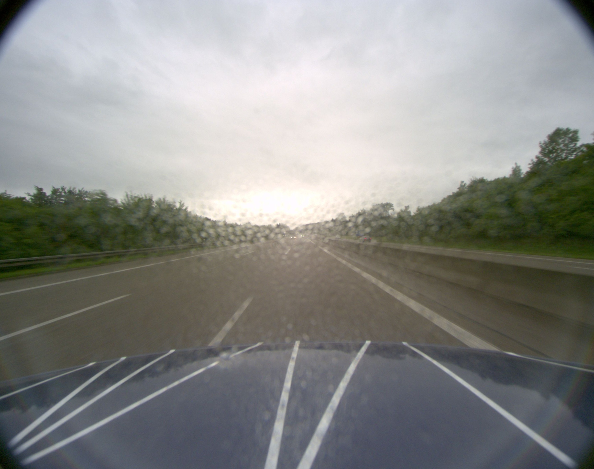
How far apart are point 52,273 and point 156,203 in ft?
65.3

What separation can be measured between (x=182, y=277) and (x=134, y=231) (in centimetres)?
1730

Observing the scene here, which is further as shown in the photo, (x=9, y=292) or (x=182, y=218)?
(x=182, y=218)

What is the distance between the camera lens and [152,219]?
23871 millimetres

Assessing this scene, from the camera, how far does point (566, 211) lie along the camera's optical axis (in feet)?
70.6

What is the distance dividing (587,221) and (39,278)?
4115 centimetres

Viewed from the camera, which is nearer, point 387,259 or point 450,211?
point 387,259

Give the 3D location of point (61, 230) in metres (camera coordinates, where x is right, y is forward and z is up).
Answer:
(-15.83, 13.98, 0.46)

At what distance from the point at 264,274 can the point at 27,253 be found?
14081 mm

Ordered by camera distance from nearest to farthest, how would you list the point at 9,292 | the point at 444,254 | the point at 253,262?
the point at 9,292 → the point at 253,262 → the point at 444,254

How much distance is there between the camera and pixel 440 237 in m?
41.9

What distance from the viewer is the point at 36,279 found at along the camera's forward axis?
9.27m

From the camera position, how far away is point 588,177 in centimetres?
2602

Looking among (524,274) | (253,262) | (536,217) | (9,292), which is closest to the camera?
(9,292)

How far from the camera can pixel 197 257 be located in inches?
685

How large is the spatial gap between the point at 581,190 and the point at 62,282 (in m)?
42.6

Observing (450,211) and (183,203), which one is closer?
(183,203)

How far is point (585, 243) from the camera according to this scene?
64.7ft

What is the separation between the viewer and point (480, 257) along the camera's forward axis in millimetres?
16065

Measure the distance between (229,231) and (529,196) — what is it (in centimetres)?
5318

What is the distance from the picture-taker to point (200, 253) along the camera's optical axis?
2057 cm

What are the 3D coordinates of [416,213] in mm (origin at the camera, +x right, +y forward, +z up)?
(34310, 60447, 6759)

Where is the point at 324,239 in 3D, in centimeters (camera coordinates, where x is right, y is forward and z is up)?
(529, 4162, -59)
